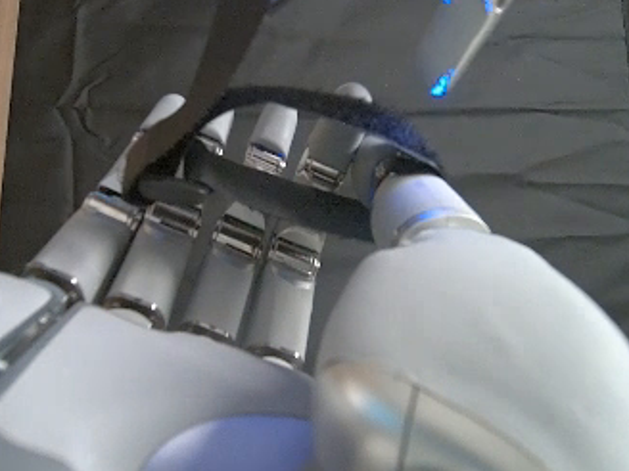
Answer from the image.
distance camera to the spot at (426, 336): 6.2 cm
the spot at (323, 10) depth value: 58.0 cm
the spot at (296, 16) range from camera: 56.9 cm
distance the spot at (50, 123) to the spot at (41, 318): 50.6 cm
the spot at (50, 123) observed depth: 47.3 cm
